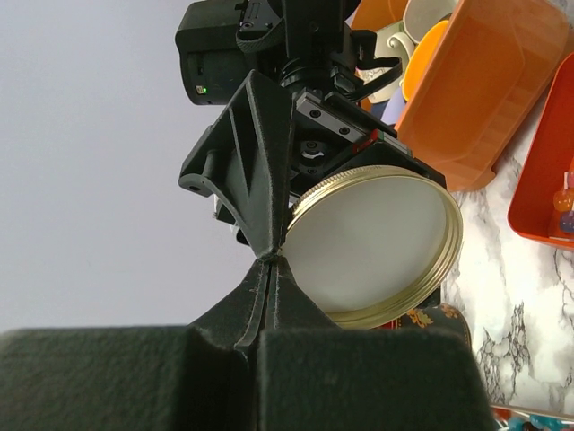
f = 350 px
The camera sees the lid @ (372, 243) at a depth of 6 in.
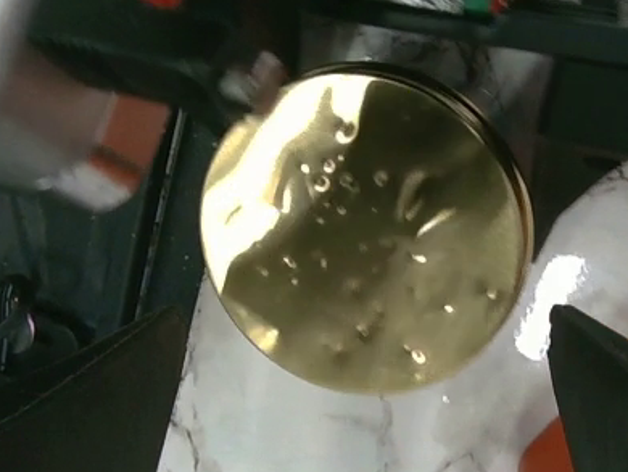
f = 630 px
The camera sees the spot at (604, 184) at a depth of 8 in.
